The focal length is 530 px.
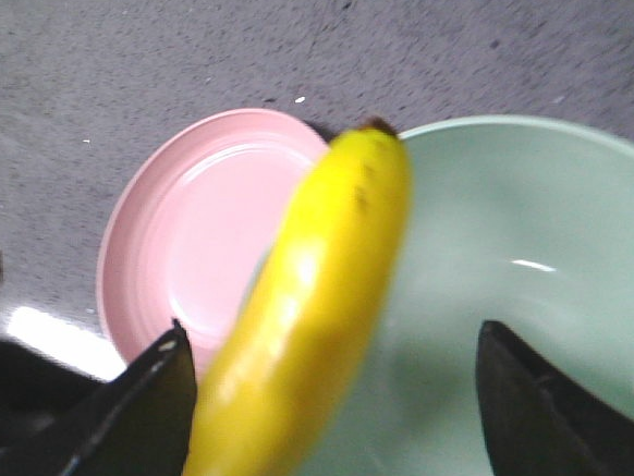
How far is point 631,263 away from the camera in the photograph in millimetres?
207

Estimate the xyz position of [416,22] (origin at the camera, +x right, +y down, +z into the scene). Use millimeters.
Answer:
(71, -154, 375)

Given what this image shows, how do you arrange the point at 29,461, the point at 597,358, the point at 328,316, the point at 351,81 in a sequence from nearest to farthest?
the point at 29,461 < the point at 328,316 < the point at 597,358 < the point at 351,81

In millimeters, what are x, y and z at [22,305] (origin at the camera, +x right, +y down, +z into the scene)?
(-250, 57, 464)

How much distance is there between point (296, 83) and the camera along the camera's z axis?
1.337 feet

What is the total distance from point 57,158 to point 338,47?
0.300 metres

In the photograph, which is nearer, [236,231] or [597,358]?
[597,358]

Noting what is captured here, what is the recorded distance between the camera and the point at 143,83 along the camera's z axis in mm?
501

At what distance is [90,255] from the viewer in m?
0.445

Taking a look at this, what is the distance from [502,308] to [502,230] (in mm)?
40

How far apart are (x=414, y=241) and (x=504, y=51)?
0.152 m

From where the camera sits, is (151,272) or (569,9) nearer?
(569,9)

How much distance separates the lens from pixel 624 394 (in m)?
0.218

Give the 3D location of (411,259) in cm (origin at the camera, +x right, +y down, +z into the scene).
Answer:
(4.9, 1.1, 27.4)

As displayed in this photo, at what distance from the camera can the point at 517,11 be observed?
33.9cm

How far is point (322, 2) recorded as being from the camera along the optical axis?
42.8cm

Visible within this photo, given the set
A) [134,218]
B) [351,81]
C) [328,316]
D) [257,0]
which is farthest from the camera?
[257,0]

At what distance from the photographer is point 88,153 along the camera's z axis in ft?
1.644

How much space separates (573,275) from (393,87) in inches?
7.24

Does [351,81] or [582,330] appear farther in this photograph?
[351,81]

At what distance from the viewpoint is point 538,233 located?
242 mm

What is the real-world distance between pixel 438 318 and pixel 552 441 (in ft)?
0.661
